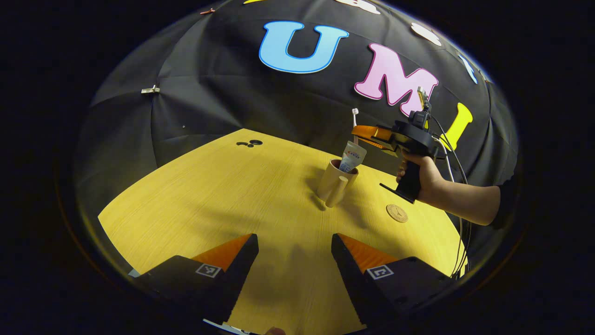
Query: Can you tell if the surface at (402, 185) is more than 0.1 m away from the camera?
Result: yes
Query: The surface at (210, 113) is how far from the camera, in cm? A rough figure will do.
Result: approx. 54 cm
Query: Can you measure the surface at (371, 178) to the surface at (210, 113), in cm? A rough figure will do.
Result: approx. 76 cm
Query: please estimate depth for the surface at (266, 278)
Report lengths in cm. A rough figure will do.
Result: approx. 15 cm
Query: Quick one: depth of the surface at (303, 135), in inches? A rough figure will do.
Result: approx. 25 in
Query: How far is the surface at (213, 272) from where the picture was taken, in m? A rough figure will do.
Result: approx. 0.06 m
